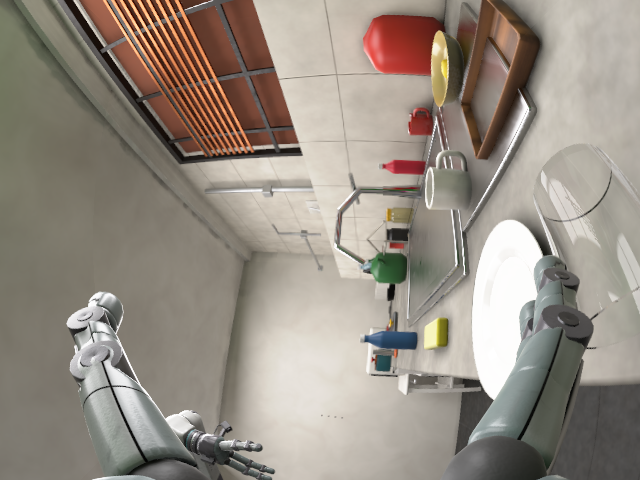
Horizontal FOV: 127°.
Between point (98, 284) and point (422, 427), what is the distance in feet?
10.439

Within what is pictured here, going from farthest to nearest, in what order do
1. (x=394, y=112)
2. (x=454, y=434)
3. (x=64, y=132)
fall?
(x=454, y=434) → (x=64, y=132) → (x=394, y=112)

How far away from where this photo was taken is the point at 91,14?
2.543ft

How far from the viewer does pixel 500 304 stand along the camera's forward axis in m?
0.336

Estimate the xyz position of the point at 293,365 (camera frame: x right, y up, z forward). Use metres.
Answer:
(-0.293, -1.390, 2.987)

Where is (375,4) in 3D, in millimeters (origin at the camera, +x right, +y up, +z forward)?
(136, 576, 533)

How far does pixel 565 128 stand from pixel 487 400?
2540 mm

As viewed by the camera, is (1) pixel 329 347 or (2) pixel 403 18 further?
(1) pixel 329 347

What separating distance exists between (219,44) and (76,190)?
3.712 ft

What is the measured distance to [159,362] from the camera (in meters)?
1.959

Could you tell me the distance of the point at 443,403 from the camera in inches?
100.35

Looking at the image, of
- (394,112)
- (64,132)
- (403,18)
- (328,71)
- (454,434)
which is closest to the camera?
(403,18)

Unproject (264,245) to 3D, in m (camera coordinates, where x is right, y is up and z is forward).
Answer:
(-0.662, -0.066, 3.407)

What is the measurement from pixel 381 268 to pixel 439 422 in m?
2.229

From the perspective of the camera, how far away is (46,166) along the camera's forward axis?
3.275 ft

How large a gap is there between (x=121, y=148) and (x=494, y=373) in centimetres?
213.8

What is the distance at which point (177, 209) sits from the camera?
223.7 cm

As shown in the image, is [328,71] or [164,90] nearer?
[328,71]

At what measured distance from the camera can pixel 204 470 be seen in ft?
1.785

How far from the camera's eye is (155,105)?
141.2 cm

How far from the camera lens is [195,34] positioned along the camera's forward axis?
0.948 meters

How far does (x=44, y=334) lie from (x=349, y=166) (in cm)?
179.9
